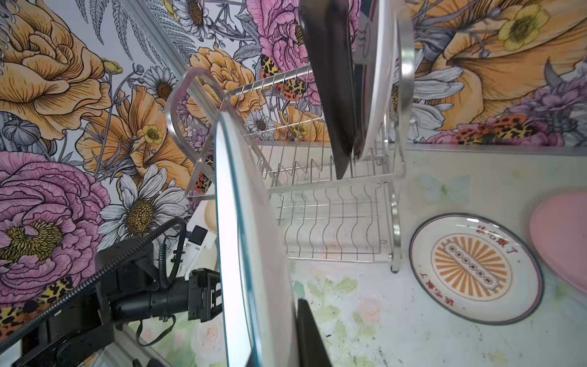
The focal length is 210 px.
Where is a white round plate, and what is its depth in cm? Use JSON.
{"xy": [475, 268], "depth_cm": 40.1}
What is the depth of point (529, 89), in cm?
41.9
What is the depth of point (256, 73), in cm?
63.6
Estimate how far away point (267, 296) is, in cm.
6.8
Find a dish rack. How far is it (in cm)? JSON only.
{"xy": [337, 218], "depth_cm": 56.1}
